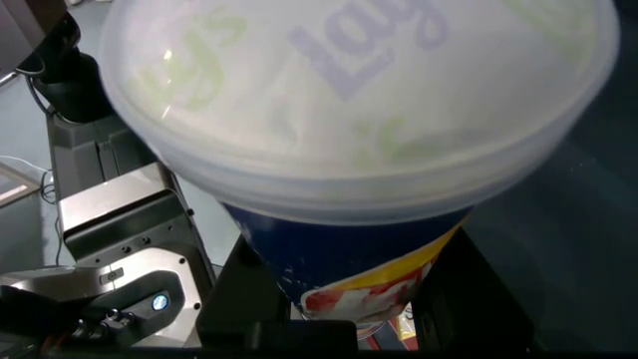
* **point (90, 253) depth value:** 40.6 centimeters.
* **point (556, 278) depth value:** 19.5 centimeters.
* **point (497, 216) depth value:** 21.9 centimeters.
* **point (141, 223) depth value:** 41.9 centimeters.
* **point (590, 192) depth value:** 21.8 centimeters.
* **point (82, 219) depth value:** 39.9 centimeters.
